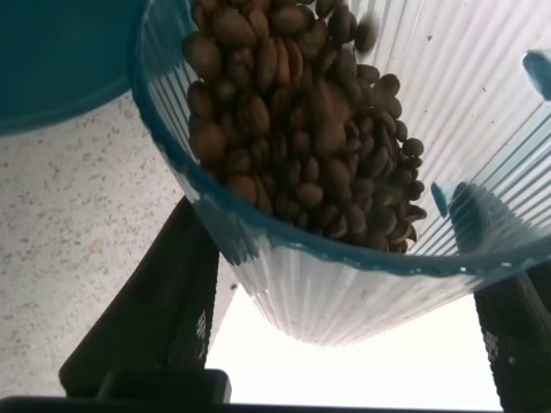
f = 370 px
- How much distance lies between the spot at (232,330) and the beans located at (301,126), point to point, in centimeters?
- 58.1 centimeters.
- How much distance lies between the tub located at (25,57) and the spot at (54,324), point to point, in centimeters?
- 25.2 centimeters.
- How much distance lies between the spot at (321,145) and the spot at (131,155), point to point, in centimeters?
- 18.2 centimeters.
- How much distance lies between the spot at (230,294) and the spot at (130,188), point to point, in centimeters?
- 35.1 centimeters.
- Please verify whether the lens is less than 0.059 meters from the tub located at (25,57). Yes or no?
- No.
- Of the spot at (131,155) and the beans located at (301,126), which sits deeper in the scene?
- The spot at (131,155).
